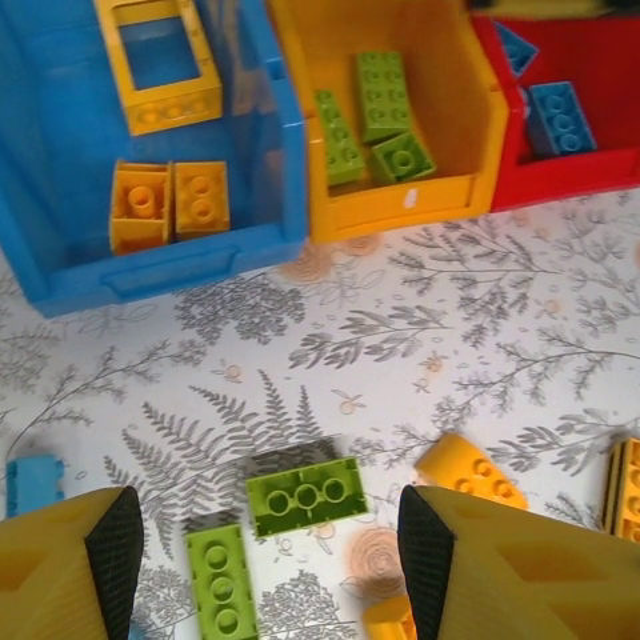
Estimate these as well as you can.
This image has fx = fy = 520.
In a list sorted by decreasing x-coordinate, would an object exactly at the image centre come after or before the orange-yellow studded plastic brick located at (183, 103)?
before
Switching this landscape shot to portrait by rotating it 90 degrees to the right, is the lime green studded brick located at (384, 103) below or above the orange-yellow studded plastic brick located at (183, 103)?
below
